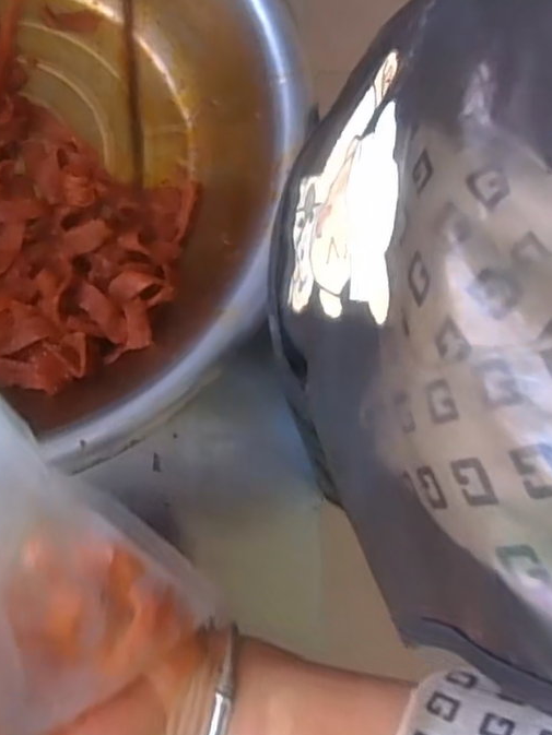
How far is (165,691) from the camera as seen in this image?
416 millimetres

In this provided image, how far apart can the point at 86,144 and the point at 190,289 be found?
0.186 metres

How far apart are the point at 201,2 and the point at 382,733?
1.864 feet

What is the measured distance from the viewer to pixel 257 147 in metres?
0.612

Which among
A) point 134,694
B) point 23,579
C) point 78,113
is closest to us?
point 23,579

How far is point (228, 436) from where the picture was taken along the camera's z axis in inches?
31.02

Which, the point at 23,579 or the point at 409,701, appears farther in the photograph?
the point at 409,701

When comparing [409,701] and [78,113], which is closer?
[409,701]

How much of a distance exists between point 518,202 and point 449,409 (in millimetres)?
65

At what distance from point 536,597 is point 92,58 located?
0.653 m

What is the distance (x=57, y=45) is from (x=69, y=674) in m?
0.584

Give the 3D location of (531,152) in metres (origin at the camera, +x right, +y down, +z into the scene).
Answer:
(0.060, -0.053, 0.175)

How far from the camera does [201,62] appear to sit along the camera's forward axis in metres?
0.664

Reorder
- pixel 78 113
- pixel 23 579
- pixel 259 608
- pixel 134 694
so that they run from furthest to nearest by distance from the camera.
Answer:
pixel 259 608
pixel 78 113
pixel 134 694
pixel 23 579

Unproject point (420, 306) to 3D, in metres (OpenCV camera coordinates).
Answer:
(0.040, -0.021, 0.221)

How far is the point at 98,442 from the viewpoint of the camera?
54.2cm

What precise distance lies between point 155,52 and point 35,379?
0.352 m

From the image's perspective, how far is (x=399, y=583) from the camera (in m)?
0.305

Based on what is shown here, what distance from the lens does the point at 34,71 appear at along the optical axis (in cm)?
66.3

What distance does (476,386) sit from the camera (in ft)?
0.690

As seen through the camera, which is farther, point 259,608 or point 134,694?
point 259,608

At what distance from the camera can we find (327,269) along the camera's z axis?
314 millimetres

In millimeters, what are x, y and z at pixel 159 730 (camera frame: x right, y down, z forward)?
(-65, 174, 416)
